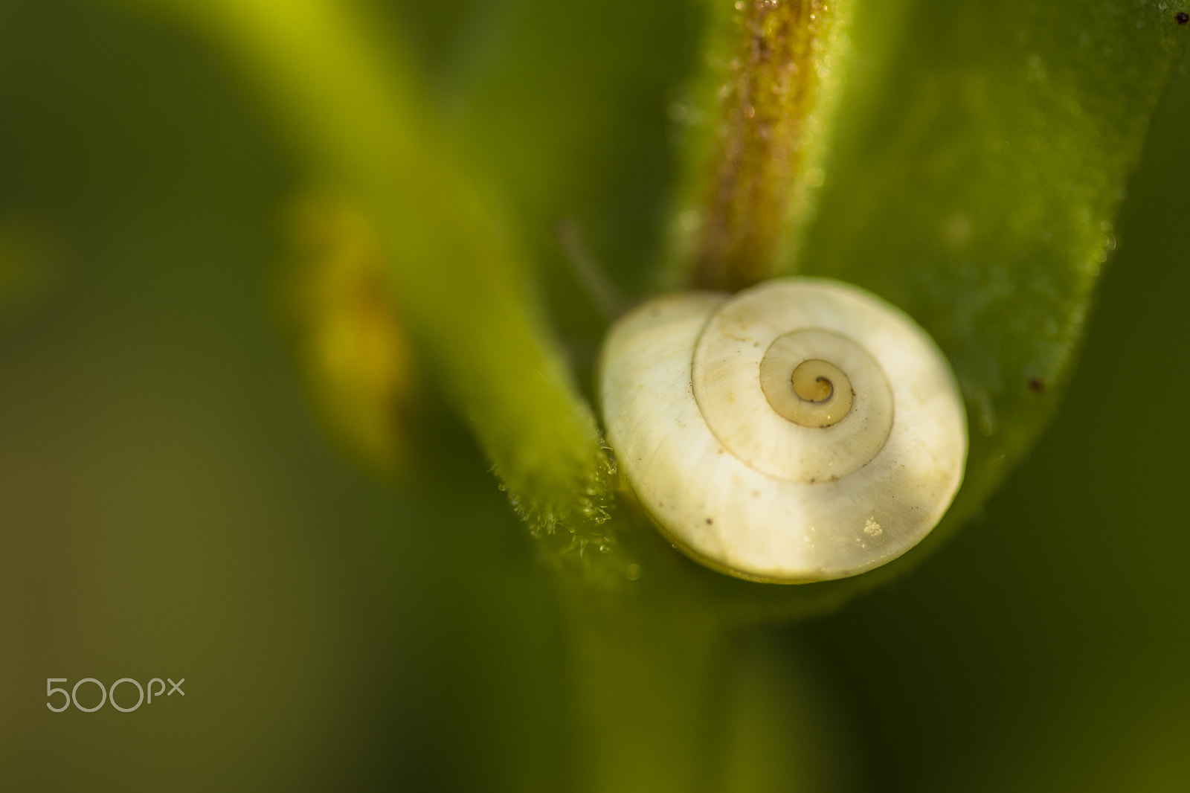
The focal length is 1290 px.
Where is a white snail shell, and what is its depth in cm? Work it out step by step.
Position in the image: (785, 428)
Endpoints: (600, 384), (961, 471)
Span in the image = √((961 − 600)² + (471 − 384)²) = 371 px
Real span ≈ 1.2 cm
Distance = focal length × real span ÷ span in the image = 1290 × 1.2 ÷ 371 = 4.2 cm
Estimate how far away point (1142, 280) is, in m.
0.059
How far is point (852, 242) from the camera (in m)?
0.050
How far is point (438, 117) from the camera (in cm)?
5.7
